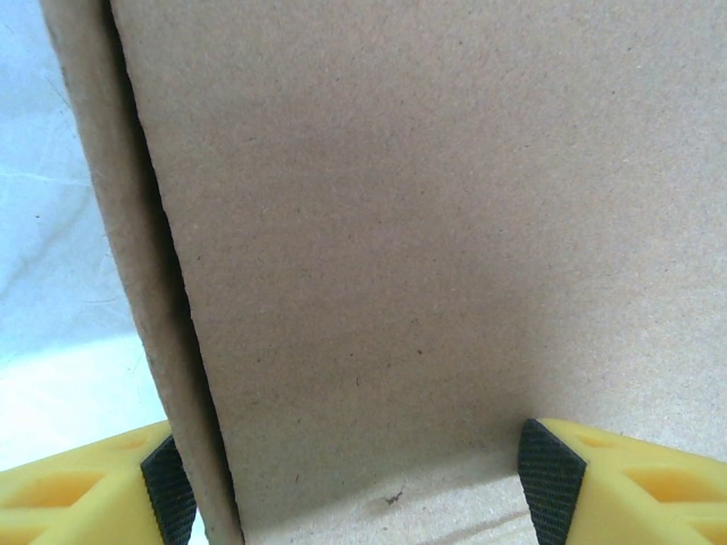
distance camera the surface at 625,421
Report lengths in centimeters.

Approx. 9.5 centimeters

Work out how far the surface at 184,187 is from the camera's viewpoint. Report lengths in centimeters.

Approx. 6.1 centimeters

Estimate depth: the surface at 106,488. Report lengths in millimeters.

Approx. 63 millimeters

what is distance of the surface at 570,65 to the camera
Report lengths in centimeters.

Approx. 6.9 centimeters

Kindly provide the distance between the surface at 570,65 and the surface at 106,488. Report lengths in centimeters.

Approx. 9.4 centimeters

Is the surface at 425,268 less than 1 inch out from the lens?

Nope

